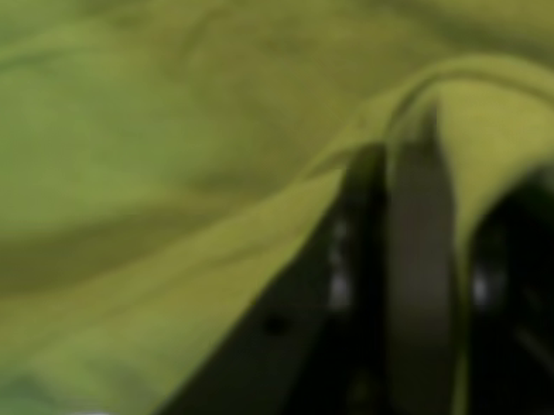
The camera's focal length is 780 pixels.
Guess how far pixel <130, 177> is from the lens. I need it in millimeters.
218

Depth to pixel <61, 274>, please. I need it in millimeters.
226

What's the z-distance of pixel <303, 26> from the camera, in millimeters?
189

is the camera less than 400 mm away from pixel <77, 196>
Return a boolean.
True

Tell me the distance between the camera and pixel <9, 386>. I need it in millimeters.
224

